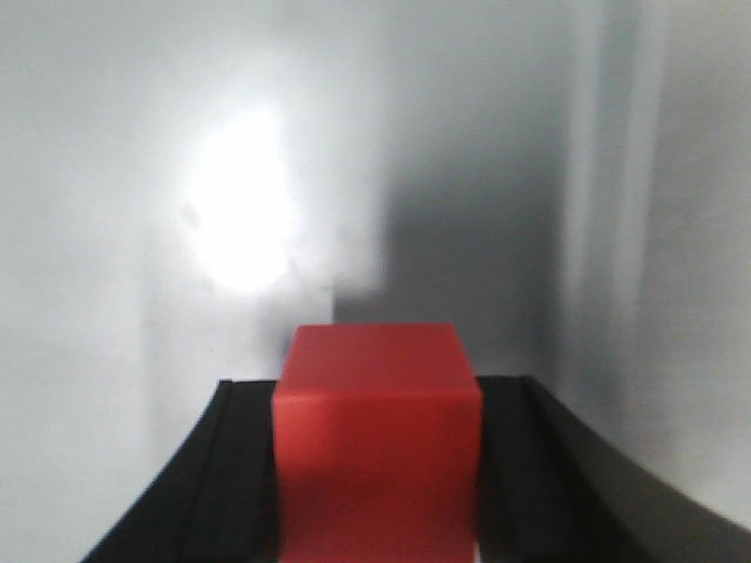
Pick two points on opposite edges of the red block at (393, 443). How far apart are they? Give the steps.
Real size ~ 3.3 cm
Edges: (275, 443), (479, 443)
Size in the image = 479 - 275 = 204 px
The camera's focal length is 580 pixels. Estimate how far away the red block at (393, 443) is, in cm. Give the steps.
Distance = focal length * real size / size in the image = 580 * 3.3 / 204 = 9.4 cm
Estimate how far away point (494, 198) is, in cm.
15.2
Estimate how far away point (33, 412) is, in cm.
16.9
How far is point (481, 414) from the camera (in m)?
0.094
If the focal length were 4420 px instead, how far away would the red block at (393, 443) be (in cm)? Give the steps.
Distance = focal length * real size / size in the image = 4420 * 3.3 / 204 = 71.5 cm
